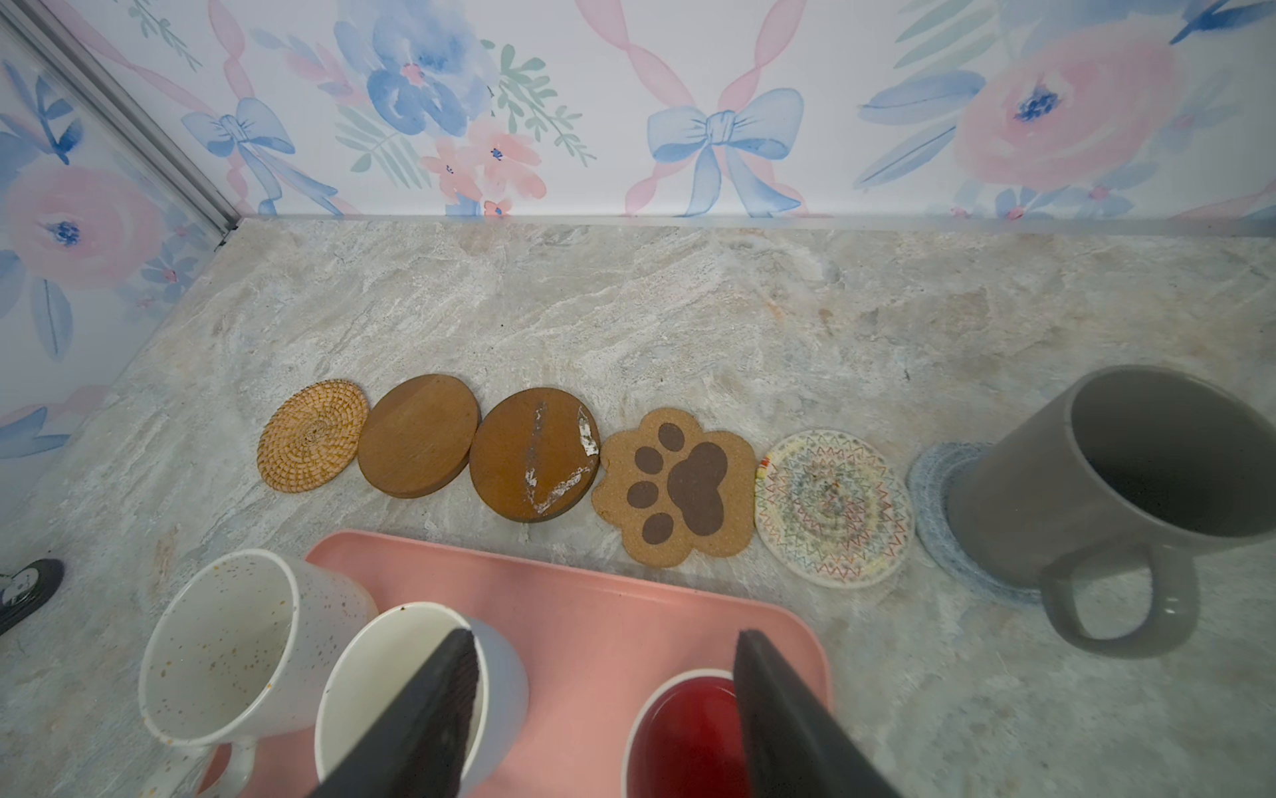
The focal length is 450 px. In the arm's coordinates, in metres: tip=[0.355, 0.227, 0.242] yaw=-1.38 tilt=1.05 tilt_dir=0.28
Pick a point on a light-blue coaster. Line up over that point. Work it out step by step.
Light-blue coaster: pixel (929, 484)
Where the gripper would land: (657, 690)
Error right in the picture ≈ 0.196 m
Error up in the picture ≈ 0.121 m
Picture right, in the arm's axes = (cos(yaw), sin(yaw)) = (cos(-1.38), sin(-1.38)) = (0.190, -0.982)
Picture up, in the arm's axes = (-sin(yaw), cos(yaw)) = (0.982, 0.190)
Move = error right · picture right + error up · picture up = 0.196 · (0.190, -0.982) + 0.121 · (0.982, 0.190) = (0.156, -0.169) m
Target = tip + move = (0.355, 0.227) + (0.156, -0.169) = (0.511, 0.058) m
Length of the move = √(0.156² + (-0.169)²) = 0.230 m
Lined up before the move (within 0.02 m)? 0.230 ≥ 0.02, so no
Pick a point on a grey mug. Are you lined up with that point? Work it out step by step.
Grey mug: pixel (1077, 497)
Where the gripper would land: (657, 690)
Error right in the picture ≈ 0.200 m
Error up in the picture ≈ 0.071 m
Picture right, in the arm's axes = (cos(yaw), sin(yaw)) = (cos(-1.38), sin(-1.38)) = (0.190, -0.982)
Picture up, in the arm's axes = (-sin(yaw), cos(yaw)) = (0.982, 0.190)
Move = error right · picture right + error up · picture up = 0.200 · (0.190, -0.982) + 0.071 · (0.982, 0.190) = (0.108, -0.183) m
Target = tip + move = (0.355, 0.227) + (0.108, -0.183) = (0.463, 0.044) m
Length of the move = √(0.108² + (-0.183)²) = 0.212 m
Lined up (within 0.02 m)? 0.212 ≥ 0.02, so no
